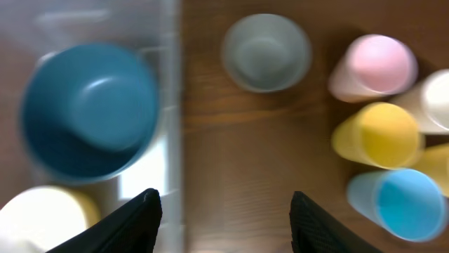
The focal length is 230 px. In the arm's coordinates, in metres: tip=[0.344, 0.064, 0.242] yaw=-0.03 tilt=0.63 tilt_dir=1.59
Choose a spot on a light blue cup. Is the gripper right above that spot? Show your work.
Light blue cup: at (396, 197)
Going straight down, the gripper lands at: (229, 183)
Gap right in the image ≈ 0.225 m
Gap up in the image ≈ -0.016 m
Image right, in the arm's axes = (cos(yaw), sin(yaw)) = (cos(-0.03), sin(-0.03)) = (1.000, -0.030)
Image up, in the arm's axes = (-sin(yaw), cos(yaw)) = (0.030, 1.000)
Move = gap right * image right + gap up * image up = 0.225 * (1.000, -0.030) + (-0.016) * (0.030, 1.000) = (0.225, -0.023) m
New position = tip + move = (0.344, 0.064) + (0.225, -0.023) = (0.569, 0.041) m
Distance to move = sqrt(0.225^2 + (-0.023)^2) = 0.226 m
Lined up (within 0.02 m)? 0.226 >= 0.02, so no
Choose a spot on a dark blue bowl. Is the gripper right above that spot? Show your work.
Dark blue bowl: at (91, 105)
Going straight down, the gripper lands at: (229, 183)
Gap right in the image ≈ -0.202 m
Gap up in the image ≈ 0.110 m
Image right, in the arm's axes = (cos(yaw), sin(yaw)) = (cos(-0.03), sin(-0.03)) = (1.000, -0.030)
Image up, in the arm's axes = (-sin(yaw), cos(yaw)) = (0.030, 1.000)
Move = gap right * image right + gap up * image up = -0.202 * (1.000, -0.030) + 0.110 * (0.030, 1.000) = (-0.199, 0.116) m
New position = tip + move = (0.344, 0.064) + (-0.199, 0.116) = (0.145, 0.180) m
Distance to move = sqrt((-0.199)^2 + 0.116^2) = 0.230 m
Lined up (within 0.02 m)? 0.230 >= 0.02, so no
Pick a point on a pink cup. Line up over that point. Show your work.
Pink cup: at (374, 71)
Going straight down, the gripper lands at: (229, 183)
Gap right in the image ≈ 0.211 m
Gap up in the image ≈ 0.159 m
Image right, in the arm's axes = (cos(yaw), sin(yaw)) = (cos(-0.03), sin(-0.03)) = (1.000, -0.030)
Image up, in the arm's axes = (-sin(yaw), cos(yaw)) = (0.030, 1.000)
Move = gap right * image right + gap up * image up = 0.211 * (1.000, -0.030) + 0.159 * (0.030, 1.000) = (0.216, 0.153) m
New position = tip + move = (0.344, 0.064) + (0.216, 0.153) = (0.560, 0.217) m
Distance to move = sqrt(0.216^2 + 0.153^2) = 0.265 m
Lined up already (within 0.02 m)? 0.265 >= 0.02, so no
